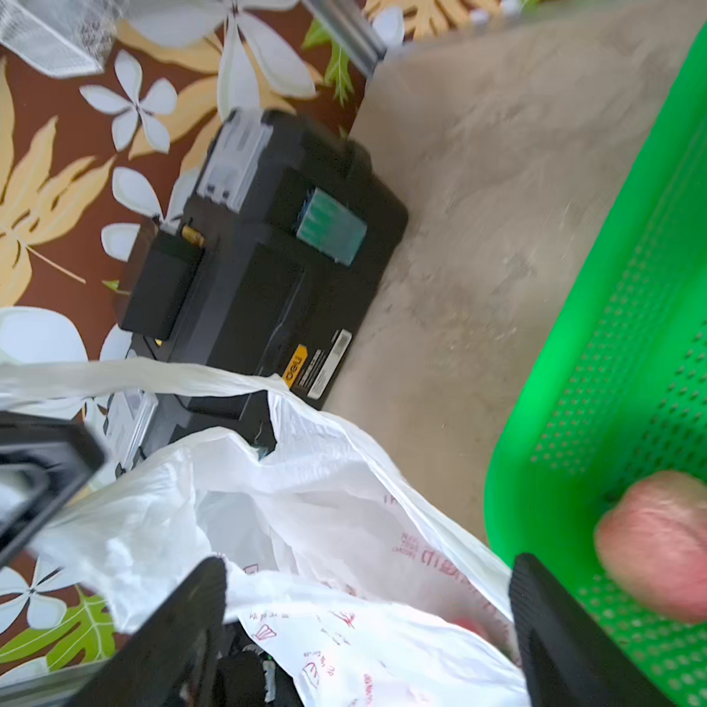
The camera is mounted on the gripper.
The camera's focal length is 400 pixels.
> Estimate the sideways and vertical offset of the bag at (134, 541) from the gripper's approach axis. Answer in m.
0.087 meters left; 0.036 meters down.
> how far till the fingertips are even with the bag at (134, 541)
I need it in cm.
3.9 centimeters.
